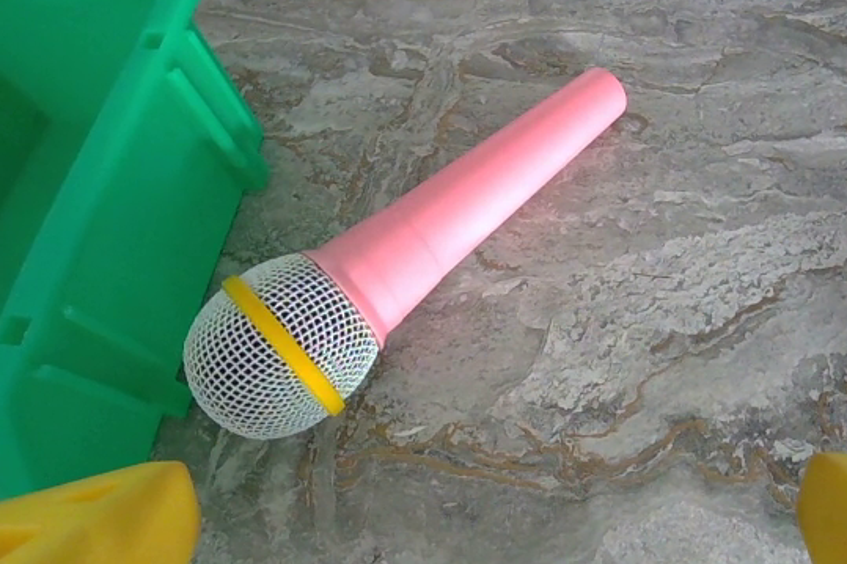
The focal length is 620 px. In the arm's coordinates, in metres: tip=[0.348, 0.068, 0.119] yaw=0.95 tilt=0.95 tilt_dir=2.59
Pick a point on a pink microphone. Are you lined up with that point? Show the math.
Pink microphone: at (443, 217)
Where the gripper would land if it went straight down: (531, 538)
Offset right in the image ~ -0.023 m
Offset up in the image ~ 0.092 m
Image right, in the arm's axes = (cos(yaw), sin(yaw)) = (cos(0.95), sin(0.95)) = (0.582, 0.813)
Image up, in the arm's axes = (-sin(yaw), cos(yaw)) = (-0.813, 0.582)
Move = offset right * image right + offset up * image up = -0.023 * (0.582, 0.813) + 0.092 * (-0.813, 0.582) = (-0.088, 0.035) m
New position = tip + move = (0.348, 0.068) + (-0.088, 0.035) = (0.260, 0.103) m
Length of the move = sqrt((-0.088)**2 + 0.035**2) = 0.095 m
Lined up (within 0.02 m)? 0.095 >= 0.02, so no
